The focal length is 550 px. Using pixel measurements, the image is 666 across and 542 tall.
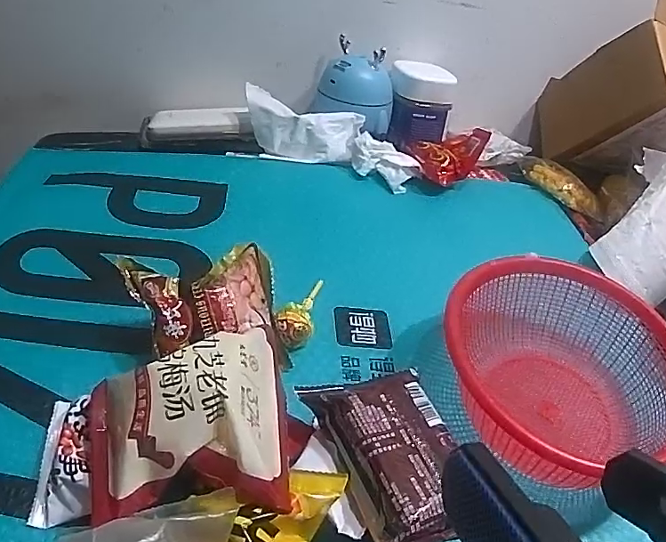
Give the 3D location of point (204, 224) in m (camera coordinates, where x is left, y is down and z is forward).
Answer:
(0.107, -0.039, 0.445)

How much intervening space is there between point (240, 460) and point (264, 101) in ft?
1.39

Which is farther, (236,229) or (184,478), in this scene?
(236,229)

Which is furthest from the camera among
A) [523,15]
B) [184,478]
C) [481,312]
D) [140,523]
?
[523,15]

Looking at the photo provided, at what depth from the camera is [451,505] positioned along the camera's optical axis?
109 millimetres

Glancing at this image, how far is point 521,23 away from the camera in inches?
23.51

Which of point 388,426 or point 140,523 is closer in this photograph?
point 140,523

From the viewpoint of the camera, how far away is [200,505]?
19.8cm

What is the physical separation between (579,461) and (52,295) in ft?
1.13

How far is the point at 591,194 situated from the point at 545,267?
25.8 cm

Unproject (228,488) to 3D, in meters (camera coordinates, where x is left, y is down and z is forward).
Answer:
(0.039, 0.087, 0.205)

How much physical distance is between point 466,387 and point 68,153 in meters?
0.46

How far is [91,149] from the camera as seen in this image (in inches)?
21.06

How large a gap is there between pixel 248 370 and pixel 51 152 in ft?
1.35

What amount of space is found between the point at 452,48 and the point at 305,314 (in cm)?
42.6

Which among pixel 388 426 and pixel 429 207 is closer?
pixel 388 426

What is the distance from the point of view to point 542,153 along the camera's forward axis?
2.153ft

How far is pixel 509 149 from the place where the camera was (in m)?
0.61

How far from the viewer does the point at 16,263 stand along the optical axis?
36.2 centimetres

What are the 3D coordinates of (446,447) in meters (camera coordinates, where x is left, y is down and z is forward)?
(-0.054, 0.079, 0.238)

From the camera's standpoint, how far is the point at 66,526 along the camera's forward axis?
0.22 metres

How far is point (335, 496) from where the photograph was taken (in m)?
0.22

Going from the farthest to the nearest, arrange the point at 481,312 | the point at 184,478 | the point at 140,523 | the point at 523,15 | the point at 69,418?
the point at 523,15 → the point at 481,312 → the point at 69,418 → the point at 184,478 → the point at 140,523
